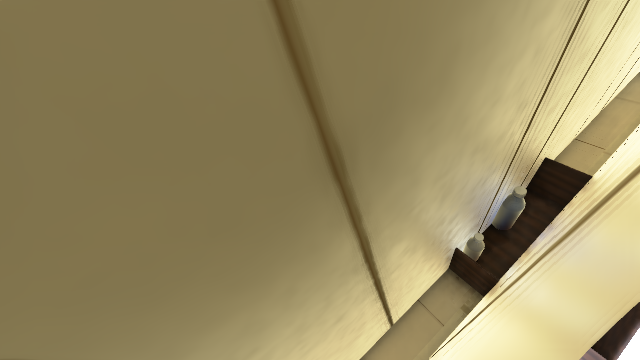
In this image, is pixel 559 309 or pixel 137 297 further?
pixel 137 297

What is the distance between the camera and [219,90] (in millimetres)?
111

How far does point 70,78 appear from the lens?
8.2 cm

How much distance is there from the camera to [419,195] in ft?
1.061

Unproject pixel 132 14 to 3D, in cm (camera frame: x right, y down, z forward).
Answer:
(-6.2, -5.4, 8.2)

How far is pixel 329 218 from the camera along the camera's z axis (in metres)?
0.223

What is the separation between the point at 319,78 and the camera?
138mm

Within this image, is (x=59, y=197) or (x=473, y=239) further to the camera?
(x=473, y=239)

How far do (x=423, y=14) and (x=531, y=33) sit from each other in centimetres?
19.6

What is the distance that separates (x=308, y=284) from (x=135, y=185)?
205mm

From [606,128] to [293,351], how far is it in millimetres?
1385

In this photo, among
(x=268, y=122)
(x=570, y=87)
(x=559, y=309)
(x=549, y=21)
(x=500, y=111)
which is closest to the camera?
(x=559, y=309)

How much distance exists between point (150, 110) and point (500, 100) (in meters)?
0.370

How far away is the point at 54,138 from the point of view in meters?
0.087

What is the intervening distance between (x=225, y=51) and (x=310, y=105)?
54 mm

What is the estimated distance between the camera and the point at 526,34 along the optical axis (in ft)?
0.850

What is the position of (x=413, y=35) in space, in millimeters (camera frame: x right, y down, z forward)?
(61, -94, 164)

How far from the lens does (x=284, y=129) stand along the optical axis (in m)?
0.143

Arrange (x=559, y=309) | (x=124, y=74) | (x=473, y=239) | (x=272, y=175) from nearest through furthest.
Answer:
(x=559, y=309) < (x=124, y=74) < (x=272, y=175) < (x=473, y=239)

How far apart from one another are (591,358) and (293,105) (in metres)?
0.824

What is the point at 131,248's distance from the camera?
0.126m

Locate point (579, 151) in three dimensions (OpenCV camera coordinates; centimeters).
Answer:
(98.6, -10.8, 95.2)

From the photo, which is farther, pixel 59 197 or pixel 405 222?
pixel 405 222
